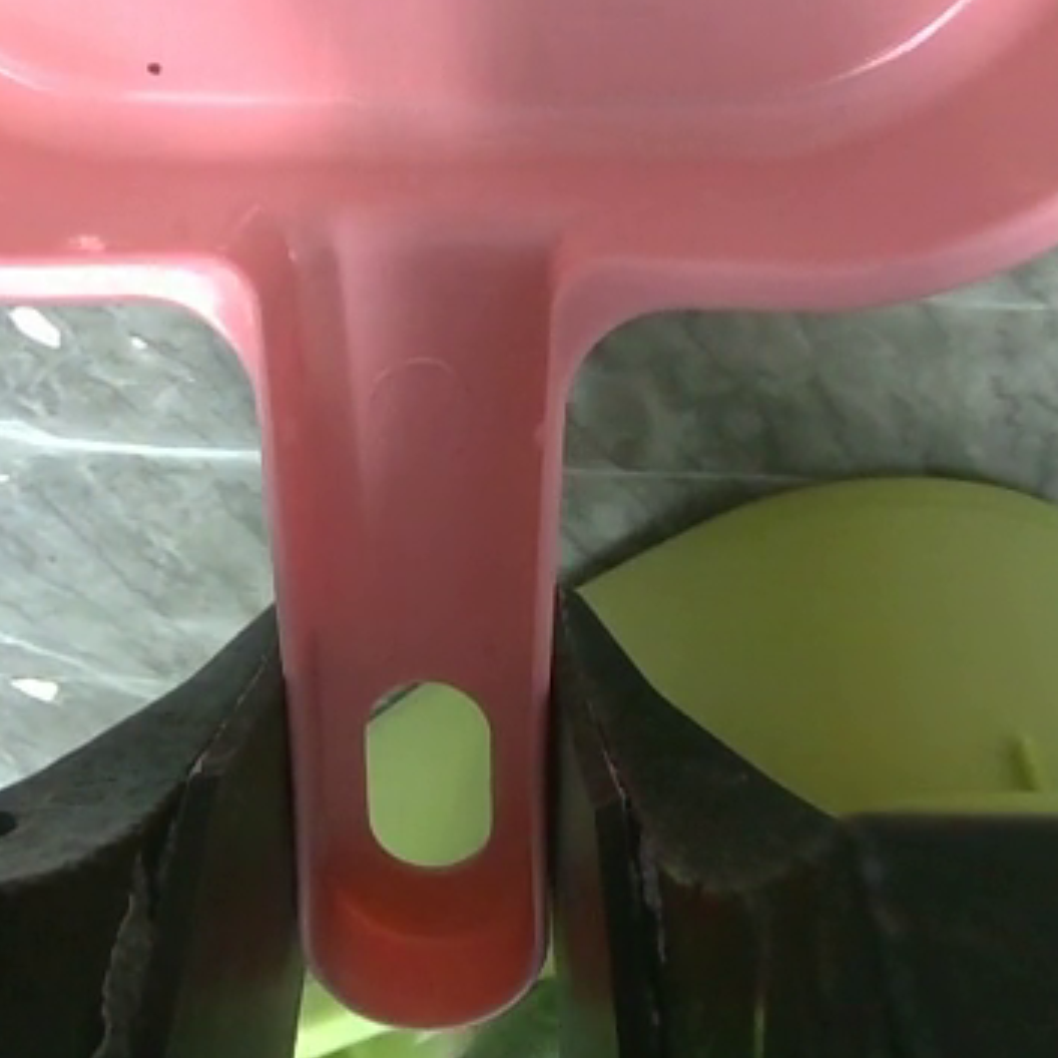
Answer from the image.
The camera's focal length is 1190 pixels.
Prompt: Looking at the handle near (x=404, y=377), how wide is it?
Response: Roughly 2.6 cm.

